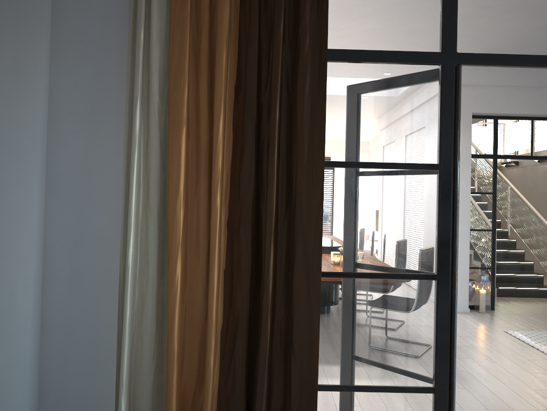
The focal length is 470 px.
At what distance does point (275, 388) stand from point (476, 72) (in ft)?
19.1

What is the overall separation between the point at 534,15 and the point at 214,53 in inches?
60.2

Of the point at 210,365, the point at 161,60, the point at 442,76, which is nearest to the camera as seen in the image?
the point at 210,365

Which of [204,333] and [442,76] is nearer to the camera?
[204,333]

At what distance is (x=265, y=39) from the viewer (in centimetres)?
194

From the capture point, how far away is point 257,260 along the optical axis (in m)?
1.90

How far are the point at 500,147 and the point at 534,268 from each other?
17.6ft

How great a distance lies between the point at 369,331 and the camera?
2201 mm

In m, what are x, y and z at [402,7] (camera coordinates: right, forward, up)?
(0.61, 2.23, 0.87)

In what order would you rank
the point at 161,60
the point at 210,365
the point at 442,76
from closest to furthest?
the point at 210,365 → the point at 161,60 → the point at 442,76

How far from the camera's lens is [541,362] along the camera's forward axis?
4.40 meters

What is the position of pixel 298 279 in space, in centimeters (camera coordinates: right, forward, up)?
(10, 181, -33)

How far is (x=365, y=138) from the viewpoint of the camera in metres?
2.22

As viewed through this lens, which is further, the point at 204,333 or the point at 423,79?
the point at 423,79

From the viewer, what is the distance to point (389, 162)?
2.21 meters

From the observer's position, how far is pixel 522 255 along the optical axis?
8445mm

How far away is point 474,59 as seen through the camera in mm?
2217

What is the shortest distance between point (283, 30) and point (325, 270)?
3.52 ft

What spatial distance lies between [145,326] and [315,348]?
26.9 inches

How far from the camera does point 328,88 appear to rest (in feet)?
7.27

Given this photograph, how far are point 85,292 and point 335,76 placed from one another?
1.46m

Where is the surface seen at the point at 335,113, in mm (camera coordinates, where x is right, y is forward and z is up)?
(289, 2217, 371)

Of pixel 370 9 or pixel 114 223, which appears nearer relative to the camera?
pixel 114 223
